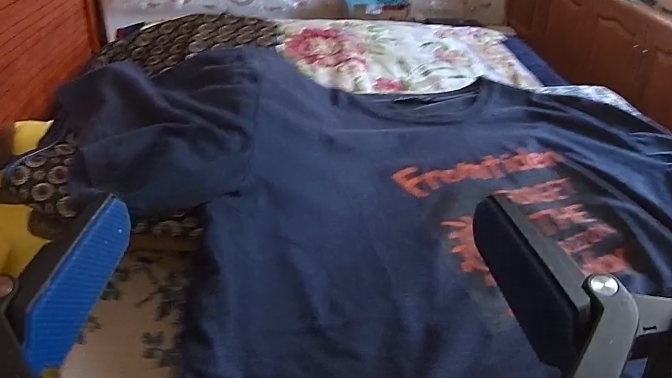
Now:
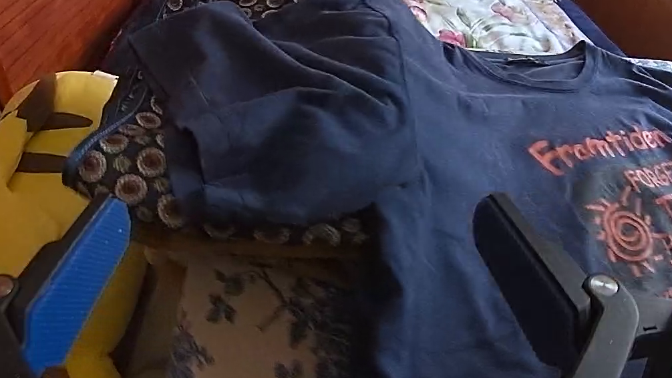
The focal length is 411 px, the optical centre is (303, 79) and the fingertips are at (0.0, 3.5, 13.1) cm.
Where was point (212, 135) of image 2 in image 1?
[95, 155]
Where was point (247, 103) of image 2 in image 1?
[124, 134]
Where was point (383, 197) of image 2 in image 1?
[213, 202]
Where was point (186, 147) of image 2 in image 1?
[79, 164]
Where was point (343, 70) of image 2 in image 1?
[204, 110]
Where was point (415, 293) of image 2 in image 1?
[241, 280]
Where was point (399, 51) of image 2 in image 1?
[257, 95]
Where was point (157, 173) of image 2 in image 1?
[61, 182]
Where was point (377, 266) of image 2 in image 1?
[202, 253]
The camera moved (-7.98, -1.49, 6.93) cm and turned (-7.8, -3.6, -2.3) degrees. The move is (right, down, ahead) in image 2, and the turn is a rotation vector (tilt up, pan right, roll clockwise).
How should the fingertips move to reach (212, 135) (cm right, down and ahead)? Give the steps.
Same point in image 1: (95, 155)
Lens distortion: too large to triangulate
Depth ~ 18.8 cm
Right of the camera = (x - centre x) * depth / focal length = (212 - 303) * 18.8 / 411 = -4.2 cm
Down from the camera = (y - centre y) * depth / focal length = (135 - 79) * 18.8 / 411 = 2.6 cm
Offset = (right, down, depth) - fingertips = (-4.2, 2.6, 18.8) - (0.0, 3.5, 13.1) = (-4.2, -0.9, 5.7) cm
Would closing now pinch that exact spot? no
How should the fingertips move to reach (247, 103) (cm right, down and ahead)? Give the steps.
Same point in image 1: (124, 134)
Lens distortion: too large to triangulate
Depth ~ 20.7 cm
Right of the camera = (x - centre x) * depth / focal length = (247 - 303) * 20.7 / 411 = -2.8 cm
Down from the camera = (y - centre y) * depth / focal length = (103 - 79) * 20.7 / 411 = 1.2 cm
Offset = (right, down, depth) - fingertips = (-2.8, 1.2, 20.7) - (0.0, 3.5, 13.1) = (-2.8, -2.3, 7.6) cm
Would closing now pinch that exact spot? no
